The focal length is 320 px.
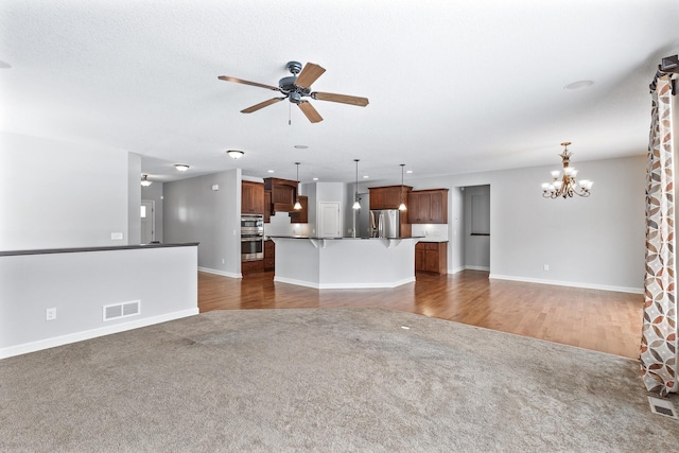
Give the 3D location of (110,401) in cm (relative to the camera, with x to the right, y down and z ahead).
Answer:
(-168, 129, 234)

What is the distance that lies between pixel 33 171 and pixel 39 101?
200 cm

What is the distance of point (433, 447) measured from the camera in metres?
1.89

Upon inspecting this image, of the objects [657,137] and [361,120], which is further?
[361,120]

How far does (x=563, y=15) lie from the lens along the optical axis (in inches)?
80.1

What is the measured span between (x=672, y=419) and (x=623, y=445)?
0.62 m

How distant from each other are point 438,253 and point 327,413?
6.96m

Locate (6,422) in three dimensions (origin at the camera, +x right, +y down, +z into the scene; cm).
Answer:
(-218, 129, 209)

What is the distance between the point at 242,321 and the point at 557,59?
14.4 ft

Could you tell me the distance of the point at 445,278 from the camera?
790 cm

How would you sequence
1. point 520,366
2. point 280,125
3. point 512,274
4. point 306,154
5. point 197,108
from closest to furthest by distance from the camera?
point 520,366 < point 197,108 < point 280,125 < point 306,154 < point 512,274

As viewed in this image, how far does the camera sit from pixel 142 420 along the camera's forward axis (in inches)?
83.4

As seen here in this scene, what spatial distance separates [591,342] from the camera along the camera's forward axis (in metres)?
3.58

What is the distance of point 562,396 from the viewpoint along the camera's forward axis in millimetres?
2457

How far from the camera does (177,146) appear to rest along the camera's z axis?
5.45 metres

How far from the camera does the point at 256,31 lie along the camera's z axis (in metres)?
2.20

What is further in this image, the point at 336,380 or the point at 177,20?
the point at 336,380

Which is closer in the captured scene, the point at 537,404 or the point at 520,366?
the point at 537,404

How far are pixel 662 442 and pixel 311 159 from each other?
5.93 metres

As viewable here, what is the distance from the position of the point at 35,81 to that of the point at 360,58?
2953 millimetres

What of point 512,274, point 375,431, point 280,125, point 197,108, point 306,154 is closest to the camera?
point 375,431

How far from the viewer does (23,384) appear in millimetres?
2598

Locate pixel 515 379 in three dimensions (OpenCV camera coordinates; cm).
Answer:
(149, 130, 271)
